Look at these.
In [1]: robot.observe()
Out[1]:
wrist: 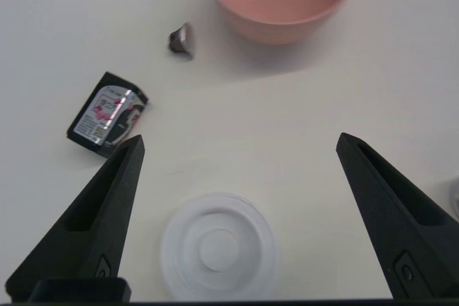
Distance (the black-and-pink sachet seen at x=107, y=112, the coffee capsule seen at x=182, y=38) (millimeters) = 120
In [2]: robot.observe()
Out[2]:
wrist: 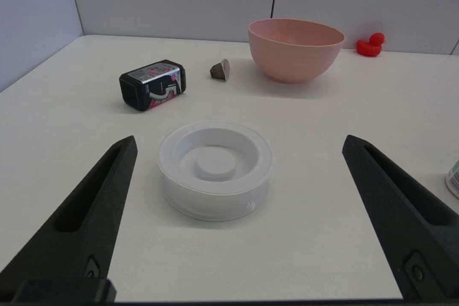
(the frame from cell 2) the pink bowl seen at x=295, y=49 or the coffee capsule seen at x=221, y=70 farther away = coffee capsule
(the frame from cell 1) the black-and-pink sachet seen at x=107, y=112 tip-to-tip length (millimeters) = 79
